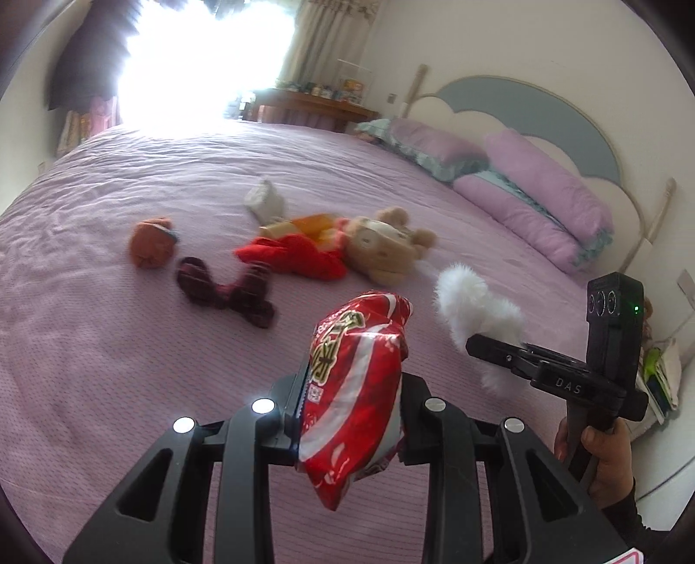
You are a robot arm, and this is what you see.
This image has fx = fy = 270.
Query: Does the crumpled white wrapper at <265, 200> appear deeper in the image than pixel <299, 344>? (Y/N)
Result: Y
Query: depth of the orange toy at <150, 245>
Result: 7.3 in
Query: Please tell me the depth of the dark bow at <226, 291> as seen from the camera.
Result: 7.8 in
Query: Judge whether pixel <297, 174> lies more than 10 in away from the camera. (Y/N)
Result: Y
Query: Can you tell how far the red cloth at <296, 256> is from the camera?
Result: 10.0 in
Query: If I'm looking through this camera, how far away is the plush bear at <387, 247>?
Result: 10.9 in
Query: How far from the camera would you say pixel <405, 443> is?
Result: 2.7 in
